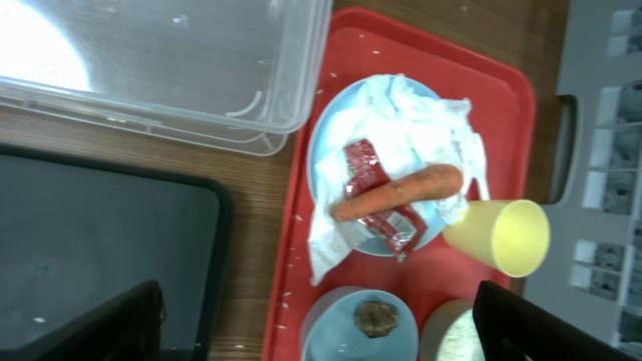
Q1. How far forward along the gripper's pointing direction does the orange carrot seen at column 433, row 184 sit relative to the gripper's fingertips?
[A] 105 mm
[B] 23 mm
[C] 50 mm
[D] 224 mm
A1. [D] 224 mm

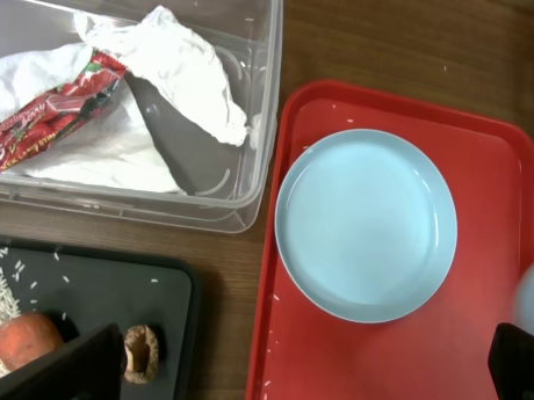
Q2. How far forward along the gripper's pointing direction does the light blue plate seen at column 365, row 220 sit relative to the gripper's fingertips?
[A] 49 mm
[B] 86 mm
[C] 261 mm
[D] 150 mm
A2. [C] 261 mm

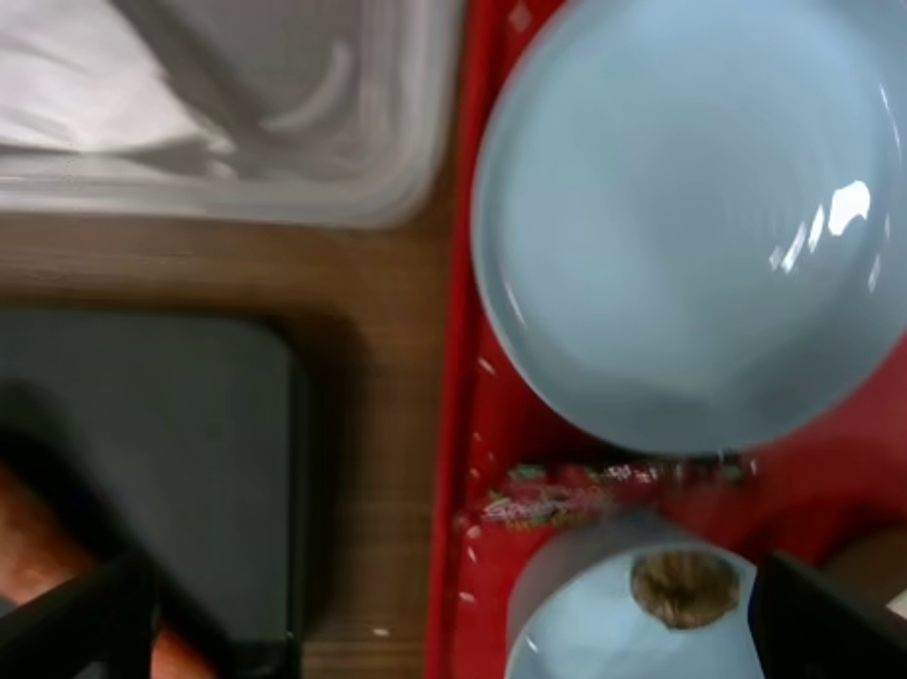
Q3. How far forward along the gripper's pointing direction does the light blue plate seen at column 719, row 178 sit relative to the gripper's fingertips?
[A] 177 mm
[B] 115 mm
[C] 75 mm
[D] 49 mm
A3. [A] 177 mm

